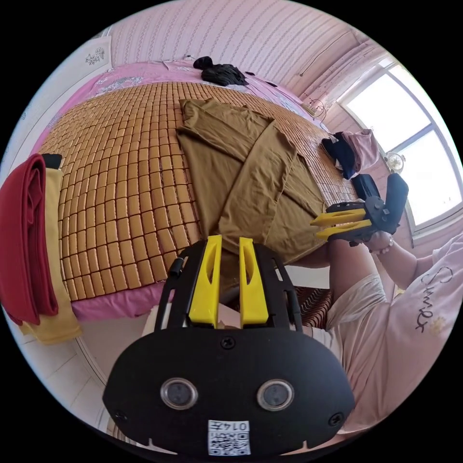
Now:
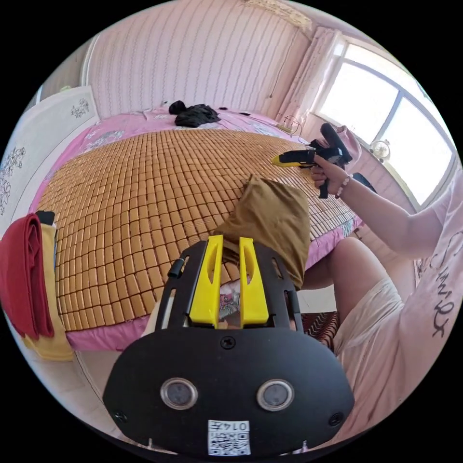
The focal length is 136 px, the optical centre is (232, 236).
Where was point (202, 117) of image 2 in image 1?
[232, 77]
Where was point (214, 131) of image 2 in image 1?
[244, 95]
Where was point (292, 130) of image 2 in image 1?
[315, 113]
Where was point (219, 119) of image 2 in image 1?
[247, 84]
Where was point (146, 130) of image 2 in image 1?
[169, 79]
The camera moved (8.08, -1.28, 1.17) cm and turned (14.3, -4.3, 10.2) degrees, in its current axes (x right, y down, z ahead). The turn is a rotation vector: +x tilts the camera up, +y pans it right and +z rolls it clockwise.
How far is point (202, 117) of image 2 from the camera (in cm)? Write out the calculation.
Same point in image 1: (232, 77)
Lens distortion: too large to triangulate
Depth by eye ≈ 64.6 cm
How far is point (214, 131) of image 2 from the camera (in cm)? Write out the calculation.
Same point in image 1: (244, 95)
Lens distortion: too large to triangulate
Depth by eye ≈ 60.9 cm
